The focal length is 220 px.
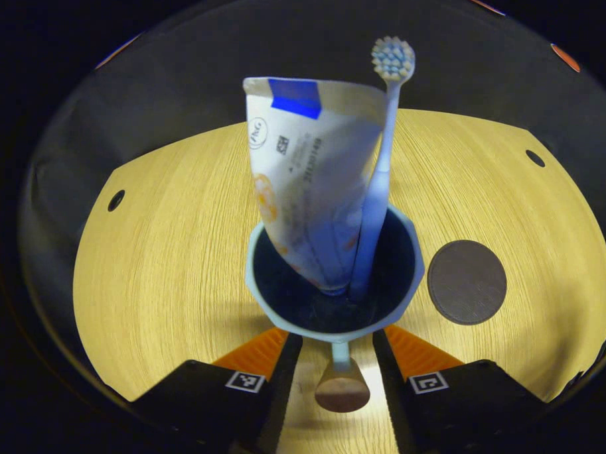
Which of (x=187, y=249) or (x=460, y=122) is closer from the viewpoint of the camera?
(x=187, y=249)

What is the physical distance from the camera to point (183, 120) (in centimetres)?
30.3

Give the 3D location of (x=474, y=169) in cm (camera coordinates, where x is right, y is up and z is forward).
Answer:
(24.3, 10.0, 22.3)

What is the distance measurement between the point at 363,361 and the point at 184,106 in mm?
474

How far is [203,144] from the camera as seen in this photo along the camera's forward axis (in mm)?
347

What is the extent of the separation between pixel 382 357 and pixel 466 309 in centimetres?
11.9

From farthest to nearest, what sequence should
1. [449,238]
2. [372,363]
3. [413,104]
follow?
[413,104] → [449,238] → [372,363]

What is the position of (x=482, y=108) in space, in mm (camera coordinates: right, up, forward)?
(336, 277, 236)

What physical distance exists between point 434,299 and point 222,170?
1.071 feet

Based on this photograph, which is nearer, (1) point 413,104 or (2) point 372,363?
(2) point 372,363

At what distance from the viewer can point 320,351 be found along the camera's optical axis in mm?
154

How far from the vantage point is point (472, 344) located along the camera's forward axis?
121mm

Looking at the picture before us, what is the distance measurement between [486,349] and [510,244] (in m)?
0.14

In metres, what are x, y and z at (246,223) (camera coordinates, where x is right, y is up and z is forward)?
(-0.064, 0.005, 0.235)

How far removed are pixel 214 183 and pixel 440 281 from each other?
30.9 centimetres

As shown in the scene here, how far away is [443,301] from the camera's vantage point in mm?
152

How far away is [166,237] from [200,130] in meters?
0.24

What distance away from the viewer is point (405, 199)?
21.4cm

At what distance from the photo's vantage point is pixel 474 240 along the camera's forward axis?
174mm

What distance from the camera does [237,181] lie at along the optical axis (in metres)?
0.27

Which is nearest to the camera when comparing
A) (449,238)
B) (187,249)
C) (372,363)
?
(372,363)

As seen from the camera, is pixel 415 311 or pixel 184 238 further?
pixel 184 238

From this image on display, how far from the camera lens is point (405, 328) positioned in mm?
149
